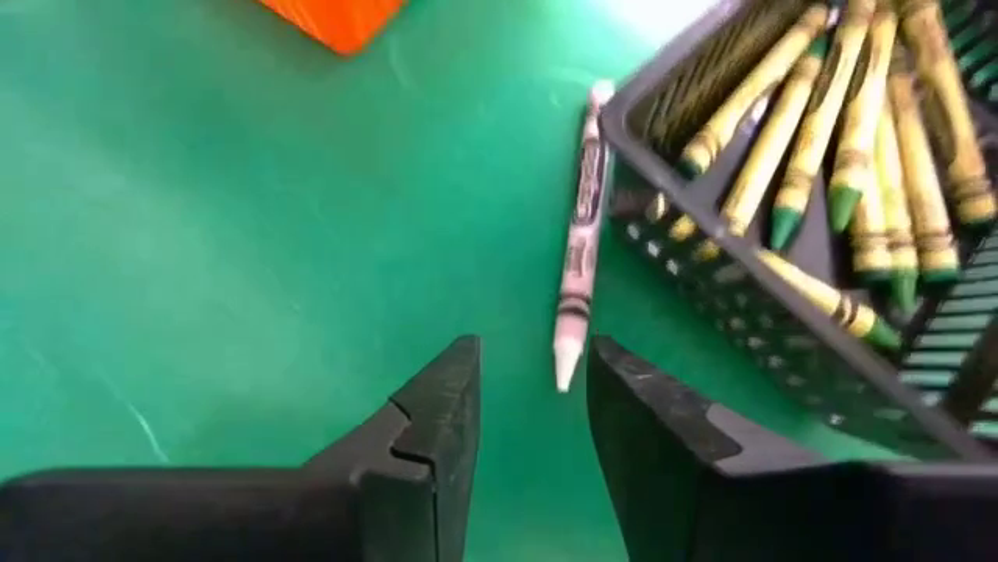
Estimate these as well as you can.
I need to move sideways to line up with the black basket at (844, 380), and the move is 2.4 in right.
